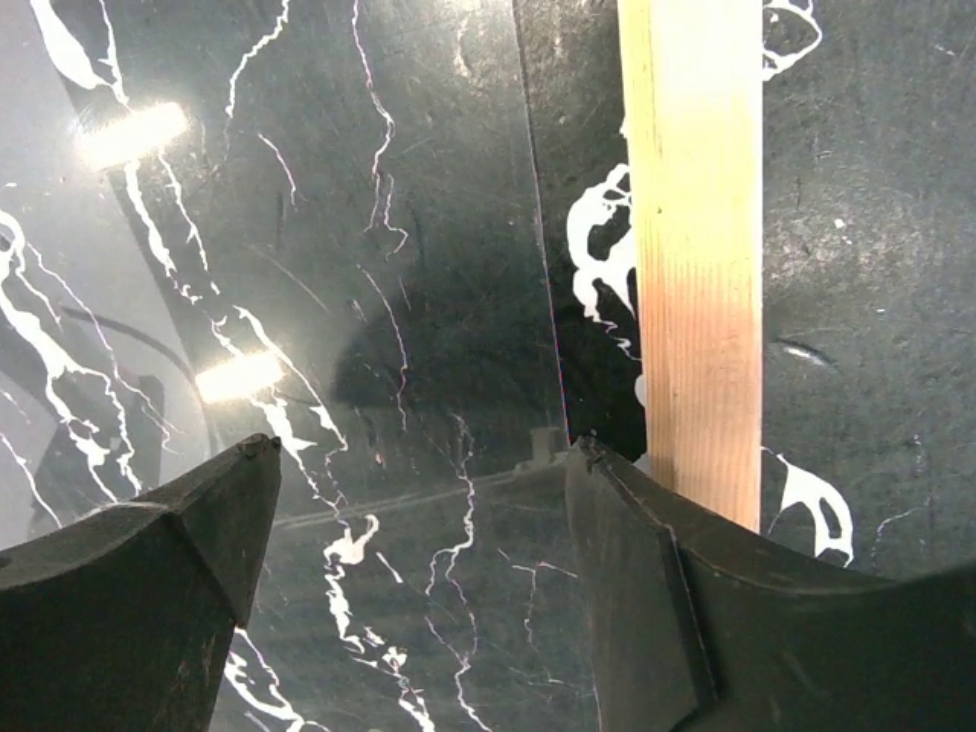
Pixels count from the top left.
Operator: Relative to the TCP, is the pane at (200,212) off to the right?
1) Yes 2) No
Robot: 2
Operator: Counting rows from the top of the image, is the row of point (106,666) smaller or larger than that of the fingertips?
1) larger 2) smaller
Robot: 1
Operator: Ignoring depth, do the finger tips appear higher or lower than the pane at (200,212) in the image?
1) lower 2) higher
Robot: 1
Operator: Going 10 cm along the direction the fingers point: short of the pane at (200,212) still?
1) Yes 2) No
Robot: 2
